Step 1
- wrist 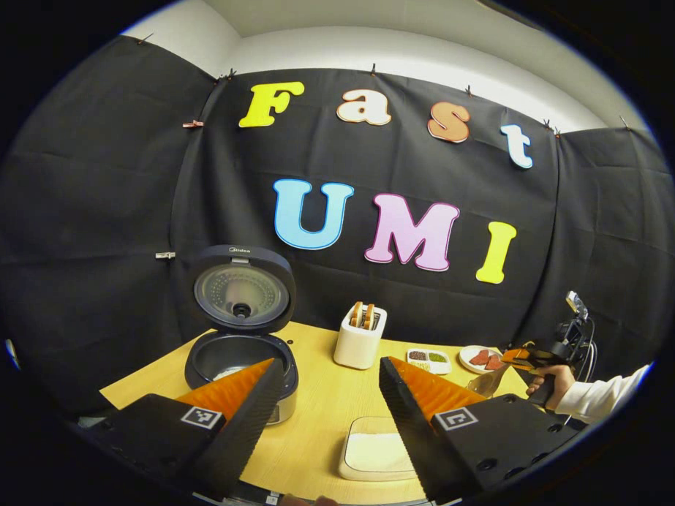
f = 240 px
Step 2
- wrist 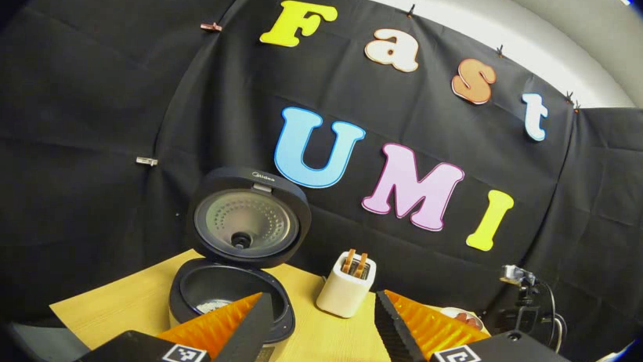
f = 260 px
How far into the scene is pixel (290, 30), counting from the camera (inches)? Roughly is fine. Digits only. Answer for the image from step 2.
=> 39
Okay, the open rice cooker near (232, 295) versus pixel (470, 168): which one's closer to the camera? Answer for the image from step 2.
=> open rice cooker near (232, 295)
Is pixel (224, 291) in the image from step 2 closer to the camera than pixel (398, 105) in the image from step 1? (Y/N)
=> Y
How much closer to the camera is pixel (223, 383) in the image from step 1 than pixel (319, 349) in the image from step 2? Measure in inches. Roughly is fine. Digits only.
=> 15
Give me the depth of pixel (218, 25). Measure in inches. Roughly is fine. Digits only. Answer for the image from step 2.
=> 39
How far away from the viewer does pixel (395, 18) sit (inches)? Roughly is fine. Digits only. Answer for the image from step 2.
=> 37
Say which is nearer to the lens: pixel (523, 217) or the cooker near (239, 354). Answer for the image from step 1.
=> cooker near (239, 354)
